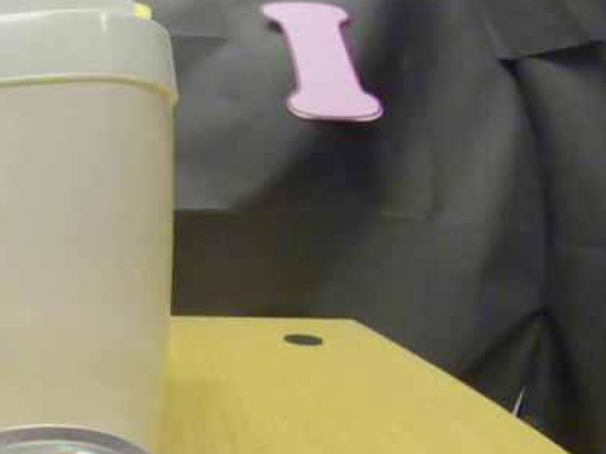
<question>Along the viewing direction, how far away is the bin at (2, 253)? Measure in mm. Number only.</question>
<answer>177</answer>
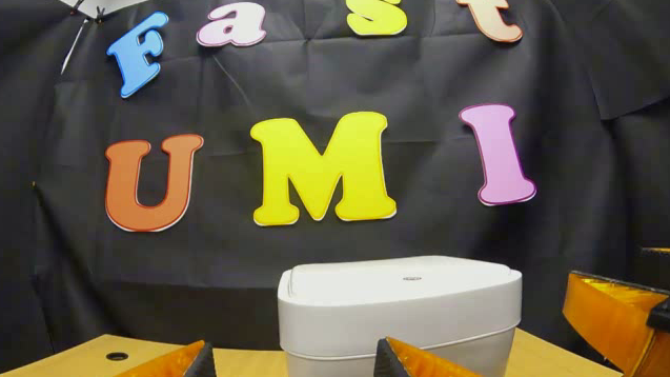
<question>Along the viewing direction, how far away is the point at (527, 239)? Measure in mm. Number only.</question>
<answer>741</answer>
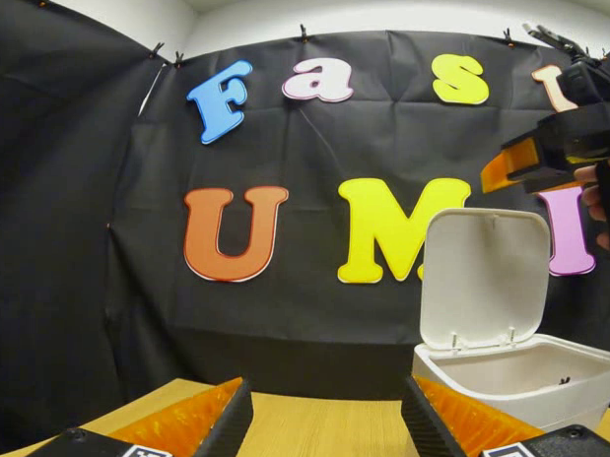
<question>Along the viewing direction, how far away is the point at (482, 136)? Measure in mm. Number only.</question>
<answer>751</answer>
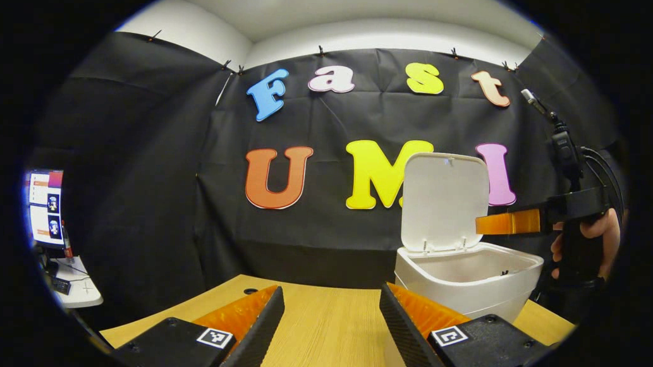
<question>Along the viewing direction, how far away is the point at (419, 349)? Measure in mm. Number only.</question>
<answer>52</answer>
